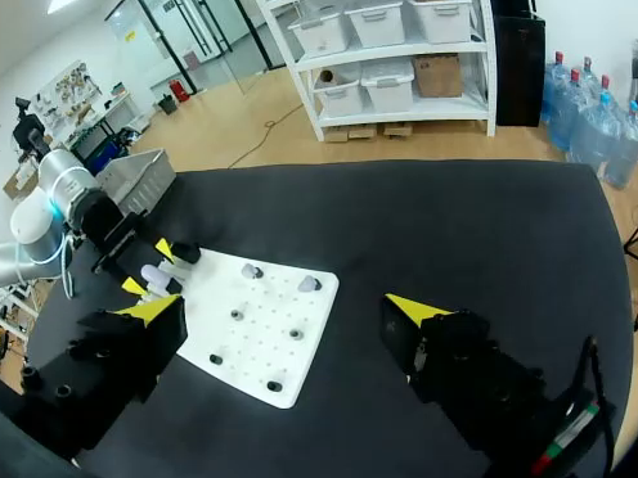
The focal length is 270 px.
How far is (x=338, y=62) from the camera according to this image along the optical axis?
1.256 m

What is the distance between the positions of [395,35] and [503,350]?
141.5 cm

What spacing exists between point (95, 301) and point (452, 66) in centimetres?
183.2

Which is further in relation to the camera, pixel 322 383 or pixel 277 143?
pixel 277 143

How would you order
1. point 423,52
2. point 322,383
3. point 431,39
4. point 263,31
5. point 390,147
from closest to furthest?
1. point 322,383
2. point 431,39
3. point 423,52
4. point 390,147
5. point 263,31

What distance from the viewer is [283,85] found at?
265.4cm

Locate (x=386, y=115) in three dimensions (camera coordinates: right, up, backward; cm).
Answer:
(41.6, 72.3, -146.4)

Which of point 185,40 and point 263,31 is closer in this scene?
point 263,31

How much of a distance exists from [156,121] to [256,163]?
124.99 inches

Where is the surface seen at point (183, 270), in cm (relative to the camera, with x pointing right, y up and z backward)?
(-20.7, -5.4, -38.2)

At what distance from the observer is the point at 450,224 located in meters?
0.303

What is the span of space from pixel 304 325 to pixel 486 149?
1.520m

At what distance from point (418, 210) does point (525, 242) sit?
14.7 cm

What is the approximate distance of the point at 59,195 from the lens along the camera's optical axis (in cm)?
27.9

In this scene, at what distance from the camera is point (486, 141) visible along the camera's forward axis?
51.61 inches

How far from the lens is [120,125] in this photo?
10.754ft

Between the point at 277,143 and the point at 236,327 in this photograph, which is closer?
the point at 236,327

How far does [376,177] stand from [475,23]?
1.488 meters

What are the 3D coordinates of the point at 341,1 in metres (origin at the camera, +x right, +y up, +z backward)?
(0.193, 1.510, -1.255)

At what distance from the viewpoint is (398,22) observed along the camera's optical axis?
97.8 cm

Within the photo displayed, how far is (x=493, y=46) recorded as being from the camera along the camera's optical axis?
0.886 meters

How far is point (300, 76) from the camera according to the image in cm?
139.2

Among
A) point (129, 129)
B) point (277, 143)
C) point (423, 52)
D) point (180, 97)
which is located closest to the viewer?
point (423, 52)
